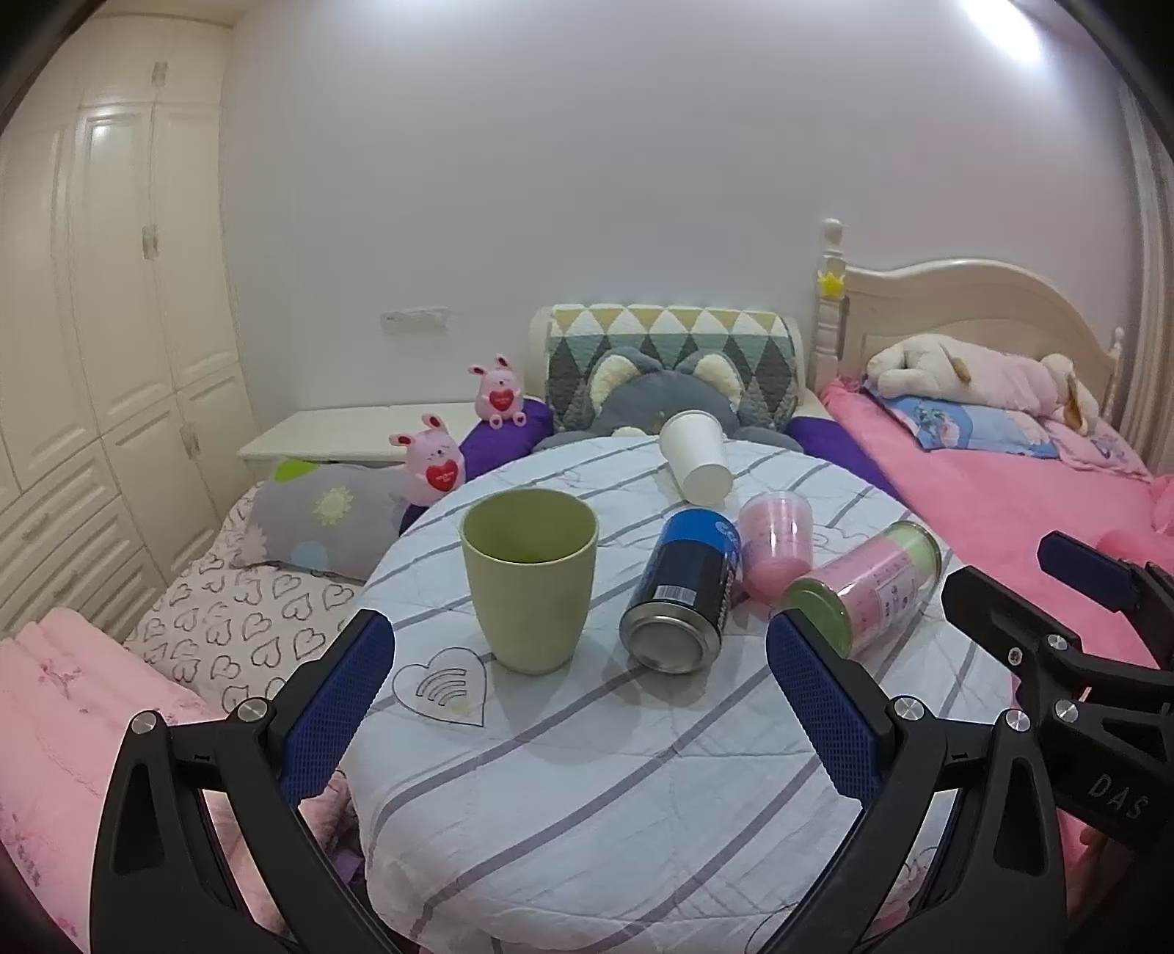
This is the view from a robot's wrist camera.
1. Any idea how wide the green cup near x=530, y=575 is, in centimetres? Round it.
7 cm
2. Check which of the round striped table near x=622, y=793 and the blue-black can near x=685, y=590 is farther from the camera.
the blue-black can
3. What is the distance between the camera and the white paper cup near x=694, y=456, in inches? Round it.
17 in
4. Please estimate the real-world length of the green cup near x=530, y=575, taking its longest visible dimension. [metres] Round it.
0.12 m
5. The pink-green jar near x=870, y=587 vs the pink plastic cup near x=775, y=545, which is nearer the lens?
the pink-green jar
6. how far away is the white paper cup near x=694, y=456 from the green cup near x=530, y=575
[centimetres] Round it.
26 cm
